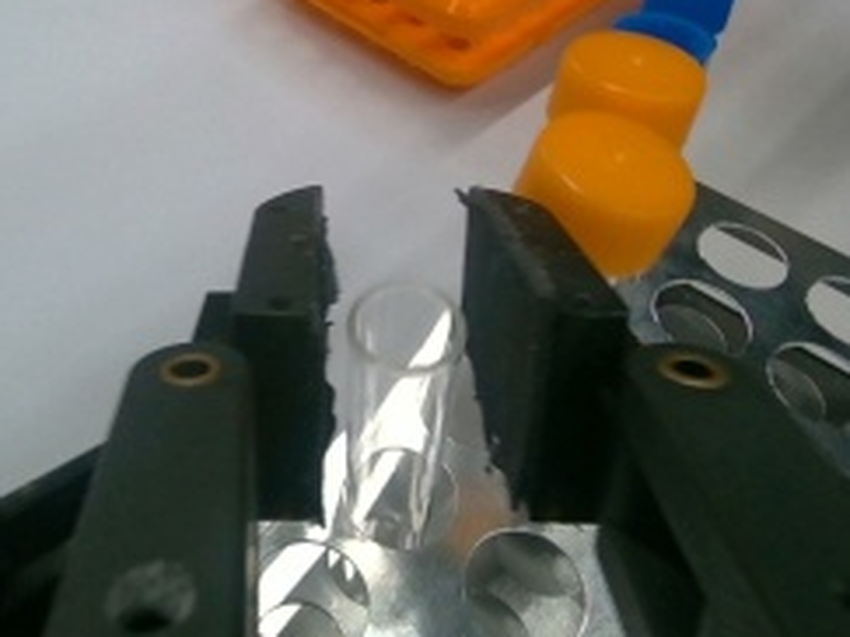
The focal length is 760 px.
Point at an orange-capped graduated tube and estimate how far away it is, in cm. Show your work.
Position in the image: (603, 173)
Endpoints: (551, 128), (667, 239)
Apparent size = √((667 - 551)² + (239 - 128)²) = 161 px
Physical size ≈ 1.7 cm
Depth = focal length × physical size / apparent size = 760 × 1.7 / 161 = 8.0 cm
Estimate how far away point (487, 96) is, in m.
0.32
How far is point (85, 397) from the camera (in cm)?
21.7
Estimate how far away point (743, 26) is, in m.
0.36
